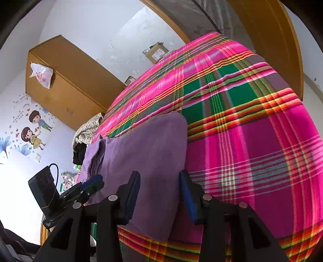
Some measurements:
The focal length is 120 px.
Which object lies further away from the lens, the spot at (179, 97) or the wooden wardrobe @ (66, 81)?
Probably the wooden wardrobe @ (66, 81).

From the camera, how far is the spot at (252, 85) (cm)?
That's 11.9 centimetres.

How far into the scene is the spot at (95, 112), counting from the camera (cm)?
That's 121.6 centimetres.

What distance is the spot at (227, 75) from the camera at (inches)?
Maybe 6.3 inches.

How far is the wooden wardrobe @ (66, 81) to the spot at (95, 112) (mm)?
About 503 millimetres, straight-line.

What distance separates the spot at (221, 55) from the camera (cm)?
I'd estimate 20.2 centimetres.

